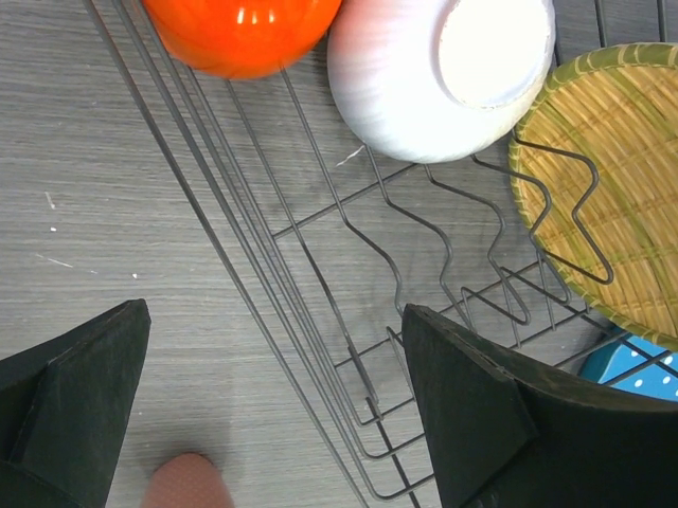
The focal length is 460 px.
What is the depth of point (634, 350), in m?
0.37
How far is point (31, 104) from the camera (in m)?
0.25
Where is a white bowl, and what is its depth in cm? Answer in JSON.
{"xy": [439, 62], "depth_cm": 20.3}
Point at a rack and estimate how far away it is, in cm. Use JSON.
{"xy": [336, 227], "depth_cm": 31.2}
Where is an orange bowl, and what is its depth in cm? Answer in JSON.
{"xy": [236, 37], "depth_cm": 20.1}
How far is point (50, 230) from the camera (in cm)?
27.6
